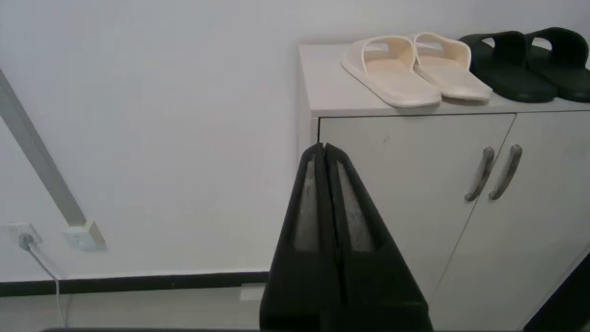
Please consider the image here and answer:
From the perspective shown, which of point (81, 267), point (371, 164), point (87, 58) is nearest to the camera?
point (371, 164)

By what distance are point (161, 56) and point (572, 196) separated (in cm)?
82.0

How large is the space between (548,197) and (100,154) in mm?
950

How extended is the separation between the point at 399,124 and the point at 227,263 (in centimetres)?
80.4

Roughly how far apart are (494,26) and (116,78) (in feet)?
2.729

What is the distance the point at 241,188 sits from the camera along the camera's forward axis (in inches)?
33.47

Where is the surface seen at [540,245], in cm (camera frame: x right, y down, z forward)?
(48.6, 15.8, 60.8)

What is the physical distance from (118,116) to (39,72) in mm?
167

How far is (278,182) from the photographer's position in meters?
0.847

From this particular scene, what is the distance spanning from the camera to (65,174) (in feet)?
2.594

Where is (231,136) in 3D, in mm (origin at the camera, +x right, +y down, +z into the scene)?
(-156, -72, 762)

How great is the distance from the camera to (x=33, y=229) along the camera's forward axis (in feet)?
2.909

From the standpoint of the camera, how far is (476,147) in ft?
1.501

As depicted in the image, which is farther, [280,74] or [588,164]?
[280,74]

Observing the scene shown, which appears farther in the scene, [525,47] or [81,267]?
[81,267]

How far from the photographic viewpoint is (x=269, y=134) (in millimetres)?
764

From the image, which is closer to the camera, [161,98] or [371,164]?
[371,164]

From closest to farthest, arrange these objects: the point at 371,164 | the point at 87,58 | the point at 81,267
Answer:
the point at 371,164, the point at 87,58, the point at 81,267

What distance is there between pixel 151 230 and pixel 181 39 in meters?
0.562

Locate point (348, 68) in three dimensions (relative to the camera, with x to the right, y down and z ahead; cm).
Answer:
(8.5, -15.8, 50.4)

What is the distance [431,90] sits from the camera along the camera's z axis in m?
0.410

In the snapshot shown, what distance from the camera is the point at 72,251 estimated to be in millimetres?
948

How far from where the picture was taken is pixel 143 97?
69.7 centimetres
